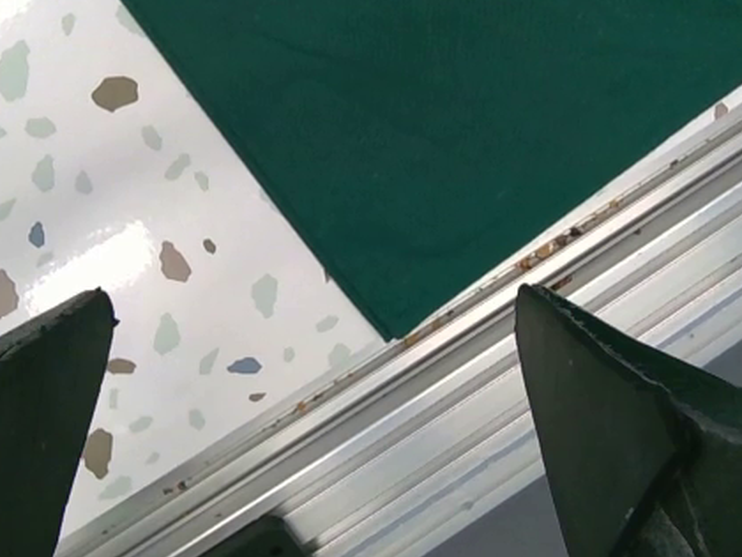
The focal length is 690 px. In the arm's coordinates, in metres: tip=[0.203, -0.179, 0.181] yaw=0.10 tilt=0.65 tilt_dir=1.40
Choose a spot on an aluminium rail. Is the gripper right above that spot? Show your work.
Aluminium rail: pixel (624, 264)
Where the gripper would land: (252, 154)
Error right in the picture ≈ 0.196 m
Error up in the picture ≈ -0.066 m
Picture right, in the arm's axes = (cos(yaw), sin(yaw)) = (cos(0.10), sin(0.10)) = (0.995, 0.100)
Picture up, in the arm's axes = (-sin(yaw), cos(yaw)) = (-0.100, 0.995)
Move = error right · picture right + error up · picture up = 0.196 · (0.995, 0.100) + (-0.066) · (-0.100, 0.995) = (0.202, -0.046) m
Target = tip + move = (0.203, -0.179) + (0.202, -0.046) = (0.405, -0.225) m
Length of the move = √(0.202² + (-0.046)²) = 0.207 m
Lined up (within 0.02 m)? 0.207 ≥ 0.02, so no
